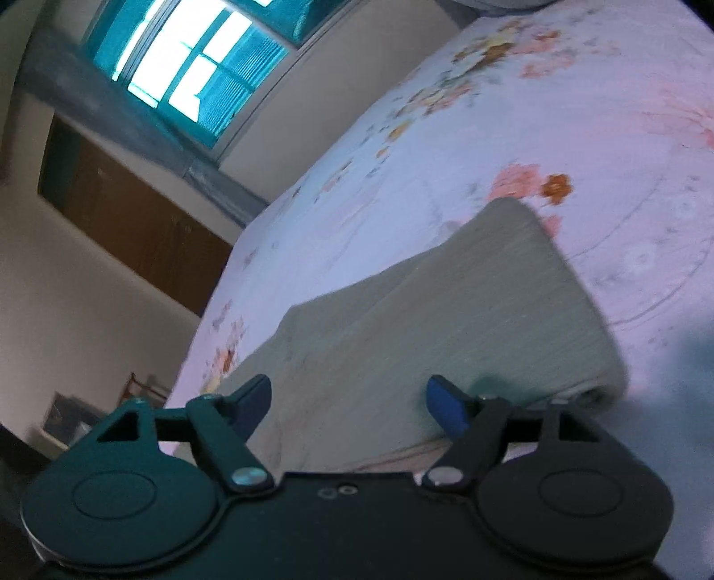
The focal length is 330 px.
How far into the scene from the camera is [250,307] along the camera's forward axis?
723 millimetres

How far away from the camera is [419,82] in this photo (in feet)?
2.515

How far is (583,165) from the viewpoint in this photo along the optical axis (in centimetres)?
20.0

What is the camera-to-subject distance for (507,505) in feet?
0.149

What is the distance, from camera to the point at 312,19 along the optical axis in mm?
1222

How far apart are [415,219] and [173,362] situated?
94.13 inches

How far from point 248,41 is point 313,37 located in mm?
366

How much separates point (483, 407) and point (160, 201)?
226.1cm

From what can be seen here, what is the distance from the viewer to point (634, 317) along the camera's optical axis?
0.127 meters

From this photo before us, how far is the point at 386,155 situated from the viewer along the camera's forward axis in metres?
0.575

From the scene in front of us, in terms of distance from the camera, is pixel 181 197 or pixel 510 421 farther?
pixel 181 197

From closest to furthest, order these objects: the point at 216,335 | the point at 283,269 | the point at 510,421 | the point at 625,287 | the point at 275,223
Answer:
1. the point at 510,421
2. the point at 625,287
3. the point at 283,269
4. the point at 216,335
5. the point at 275,223

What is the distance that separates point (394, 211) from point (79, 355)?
7.545 ft

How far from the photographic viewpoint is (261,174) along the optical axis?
1734mm

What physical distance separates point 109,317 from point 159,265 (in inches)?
21.90

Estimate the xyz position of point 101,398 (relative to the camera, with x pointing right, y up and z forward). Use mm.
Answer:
(-1634, -624, 1638)

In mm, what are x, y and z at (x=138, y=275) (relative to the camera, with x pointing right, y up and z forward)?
(-1685, 209, 2226)

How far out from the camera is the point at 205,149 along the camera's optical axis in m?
1.687

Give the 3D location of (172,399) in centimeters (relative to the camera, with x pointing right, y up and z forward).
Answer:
(-52.6, -28.6, 84.5)

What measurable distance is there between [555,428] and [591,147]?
0.254 metres

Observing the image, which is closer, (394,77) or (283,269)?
(283,269)

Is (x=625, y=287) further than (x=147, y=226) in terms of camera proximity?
No

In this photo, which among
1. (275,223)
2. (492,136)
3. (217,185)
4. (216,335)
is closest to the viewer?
(492,136)
